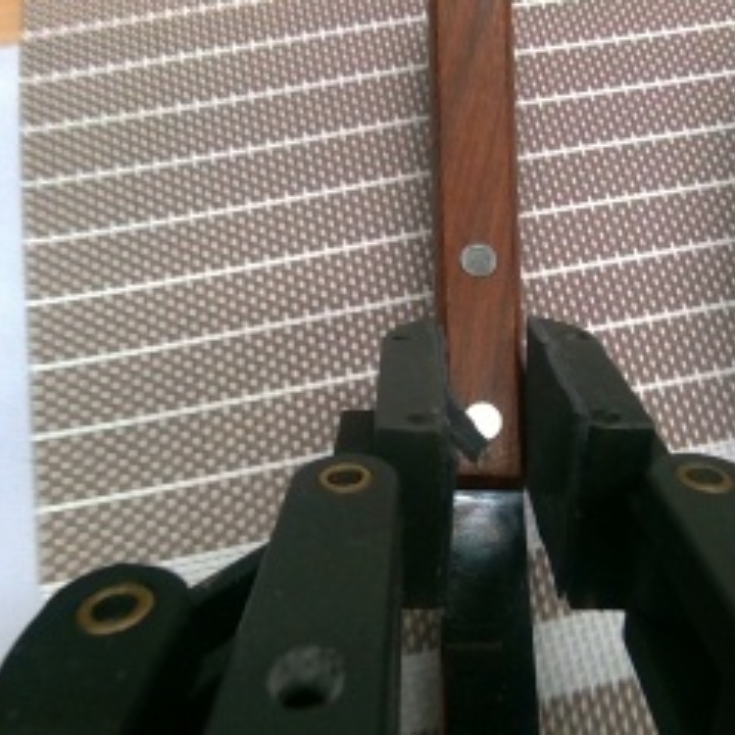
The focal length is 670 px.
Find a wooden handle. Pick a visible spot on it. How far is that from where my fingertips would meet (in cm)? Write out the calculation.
Where the fingertips would meet: pixel (476, 379), depth ≈ 11.2 cm
Wooden handle: pixel (473, 197), depth ≈ 10.2 cm
Forward = object depth − fingertip depth = 10.2 − 11.2 = -1.0 cm
Right of the fingertips ≈ -0.1 cm
Down from the fingertips ≈ -2.8 cm
Total distance = √(forward² + right² + down²) = √((-1.0)² + (-0.1)² + (-2.8)²) = 3.0 cm
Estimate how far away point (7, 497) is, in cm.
11.4
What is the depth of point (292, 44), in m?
0.143
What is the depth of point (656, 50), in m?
0.144
